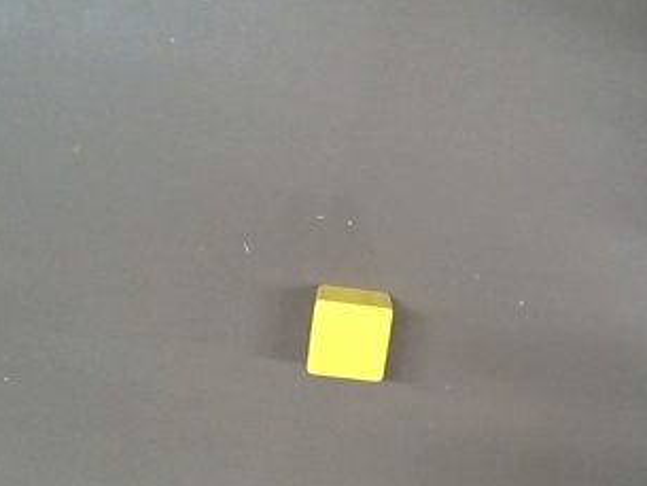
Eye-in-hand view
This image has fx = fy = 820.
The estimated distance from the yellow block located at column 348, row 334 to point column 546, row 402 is 160 millimetres.
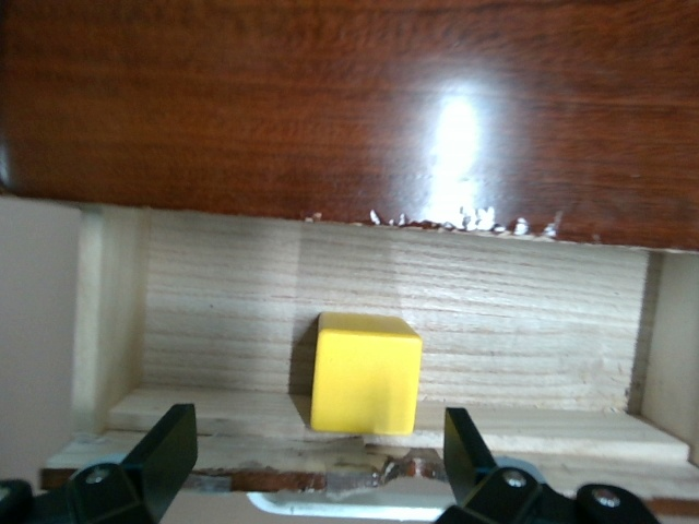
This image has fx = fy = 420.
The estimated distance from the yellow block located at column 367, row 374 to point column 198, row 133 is 128 millimetres.
